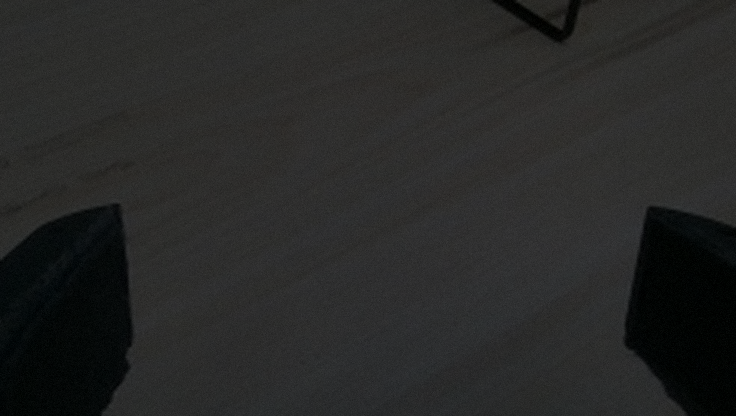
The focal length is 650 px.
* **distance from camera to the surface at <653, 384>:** 171 millimetres
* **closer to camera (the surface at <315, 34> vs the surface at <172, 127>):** the surface at <172, 127>
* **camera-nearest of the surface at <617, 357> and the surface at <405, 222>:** the surface at <617, 357>
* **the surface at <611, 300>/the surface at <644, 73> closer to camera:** the surface at <611, 300>
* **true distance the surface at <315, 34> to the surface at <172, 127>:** 77 millimetres
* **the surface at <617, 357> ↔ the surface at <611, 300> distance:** 18 millimetres
